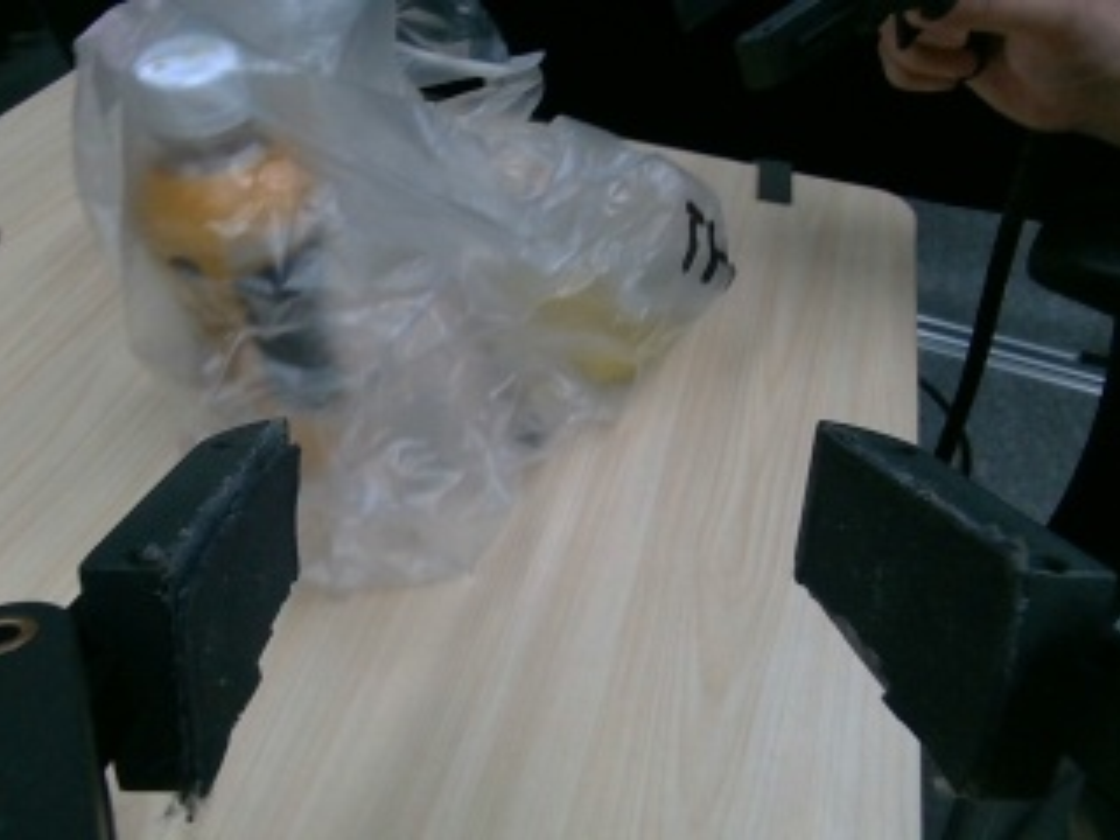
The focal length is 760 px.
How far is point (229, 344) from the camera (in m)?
0.25
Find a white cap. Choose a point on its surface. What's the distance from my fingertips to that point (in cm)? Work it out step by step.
Where the fingertips would meet: pixel (548, 470), depth ≈ 11.4 cm
White cap: pixel (187, 68), depth ≈ 21.2 cm
Ahead = object depth − fingertip depth = 21.2 − 11.4 = 9.8 cm
Right of the fingertips ≈ -9.3 cm
Down from the fingertips ≈ -10.6 cm
Total distance = √(ahead² + right² + down²) = √(9.8² + (-9.3)² + (-10.6)²) = 17.2 cm
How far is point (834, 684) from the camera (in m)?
0.27
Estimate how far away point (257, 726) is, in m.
0.26
